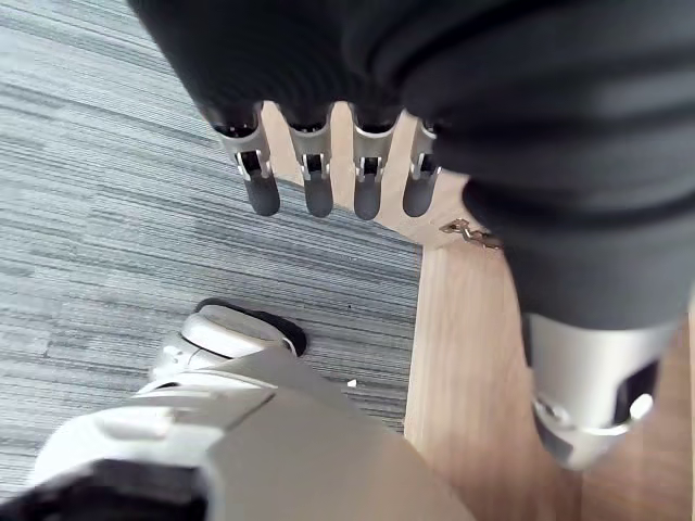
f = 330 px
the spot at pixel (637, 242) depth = 1.8 inches
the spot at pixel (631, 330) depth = 2.0 inches
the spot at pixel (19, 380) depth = 18.6 inches
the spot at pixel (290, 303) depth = 23.8 inches
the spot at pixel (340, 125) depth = 15.7 inches
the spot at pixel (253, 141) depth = 4.6 inches
